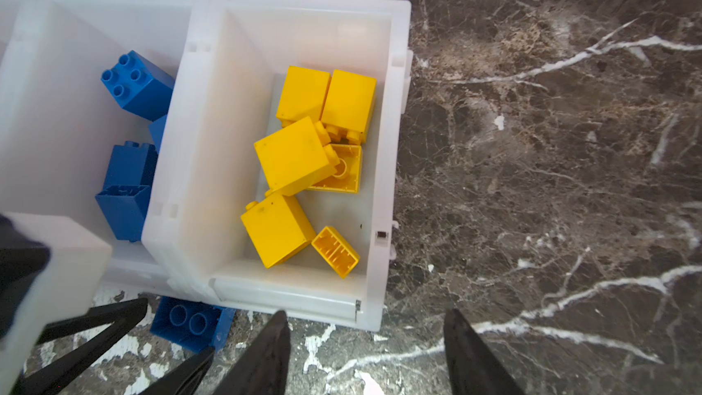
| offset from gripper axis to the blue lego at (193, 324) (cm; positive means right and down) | (-11.9, 9.2) |
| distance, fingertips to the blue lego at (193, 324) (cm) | 16.5 |
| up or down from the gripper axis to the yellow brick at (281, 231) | down |
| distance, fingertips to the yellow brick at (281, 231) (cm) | 10.6 |
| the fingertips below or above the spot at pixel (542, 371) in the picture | above |
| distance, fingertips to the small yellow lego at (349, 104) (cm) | 13.6 |
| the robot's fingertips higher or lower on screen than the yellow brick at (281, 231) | lower |
